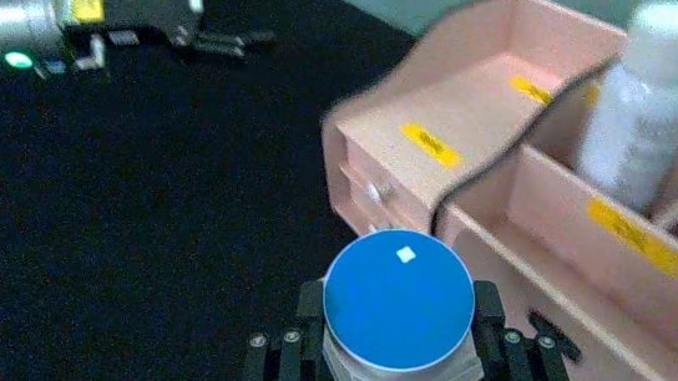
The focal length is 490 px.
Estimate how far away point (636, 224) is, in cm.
23.6
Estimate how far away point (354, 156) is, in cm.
34.9
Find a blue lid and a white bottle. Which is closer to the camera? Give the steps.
Blue lid: at (399, 300), depth ≈ 14.9 cm
White bottle: at (648, 100), depth ≈ 22.6 cm
Depths: 14.9 < 22.6
Closer: blue lid
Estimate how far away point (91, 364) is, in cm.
29.7
